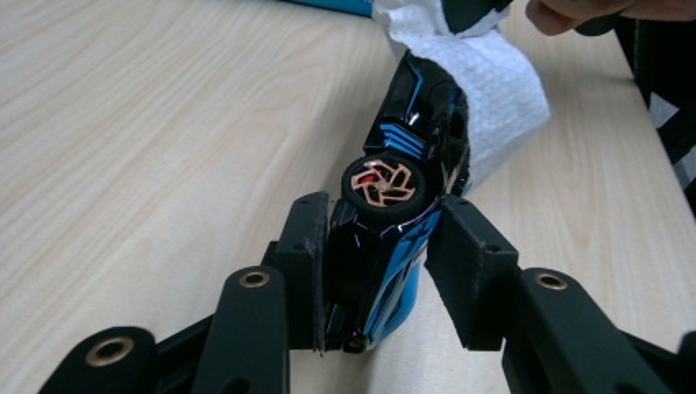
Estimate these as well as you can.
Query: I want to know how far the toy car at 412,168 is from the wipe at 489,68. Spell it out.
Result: sixty-five millimetres
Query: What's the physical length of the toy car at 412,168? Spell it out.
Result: eighty-three millimetres
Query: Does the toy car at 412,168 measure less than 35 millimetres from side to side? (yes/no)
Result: yes
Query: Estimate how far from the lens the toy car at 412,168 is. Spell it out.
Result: ninety millimetres
